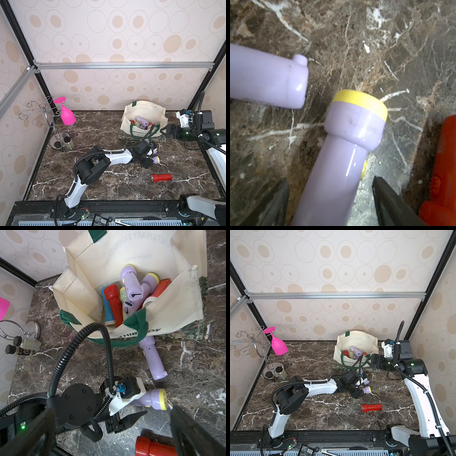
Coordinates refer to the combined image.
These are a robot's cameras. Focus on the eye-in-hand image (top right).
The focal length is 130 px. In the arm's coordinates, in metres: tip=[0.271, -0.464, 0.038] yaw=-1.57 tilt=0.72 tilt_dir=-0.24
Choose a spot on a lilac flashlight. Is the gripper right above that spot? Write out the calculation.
Lilac flashlight: pixel (347, 146)
Going straight down, the gripper lands at: (330, 184)
Offset right in the image ~ 0.007 m
Offset up in the image ~ 0.027 m
Image right, in the arm's axes = (cos(yaw), sin(yaw)) = (cos(-1.57), sin(-1.57)) = (0.001, -1.000)
Image up, in the arm's axes = (-sin(yaw), cos(yaw)) = (1.000, 0.001)
Move = offset right * image right + offset up * image up = 0.007 * (0.001, -1.000) + 0.027 * (1.000, 0.001) = (0.027, -0.007) m
Goal = tip + move = (0.271, -0.464) + (0.027, -0.007) = (0.298, -0.471) m
Distance to move = sqrt(0.027**2 + (-0.007)**2) = 0.028 m
Lined up (within 0.02 m)? 0.028 >= 0.02, so no
